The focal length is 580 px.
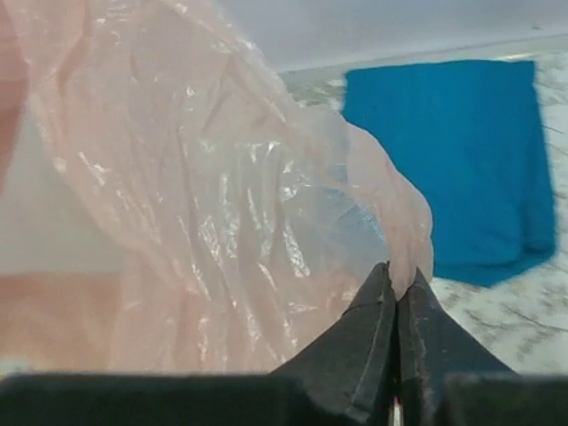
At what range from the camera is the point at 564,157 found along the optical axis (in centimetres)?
49.7

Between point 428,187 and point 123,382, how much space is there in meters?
0.503

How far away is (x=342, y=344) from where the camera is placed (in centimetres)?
9.2

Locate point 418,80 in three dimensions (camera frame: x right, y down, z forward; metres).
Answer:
(0.137, -0.135, 0.570)

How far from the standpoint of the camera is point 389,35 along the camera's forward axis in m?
0.602

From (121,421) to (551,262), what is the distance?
489mm

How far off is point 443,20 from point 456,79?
0.067 meters

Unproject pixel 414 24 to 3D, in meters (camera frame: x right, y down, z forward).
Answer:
(0.135, -0.197, 0.583)

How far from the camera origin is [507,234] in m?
0.470

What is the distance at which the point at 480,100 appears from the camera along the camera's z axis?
53.8 centimetres

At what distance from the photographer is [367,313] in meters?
0.106

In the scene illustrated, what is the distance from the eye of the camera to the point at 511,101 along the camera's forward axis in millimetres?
527

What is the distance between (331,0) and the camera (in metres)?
0.573

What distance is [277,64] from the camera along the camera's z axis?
67.0cm

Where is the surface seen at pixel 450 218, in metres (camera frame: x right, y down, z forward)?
(0.148, 0.005, 0.497)
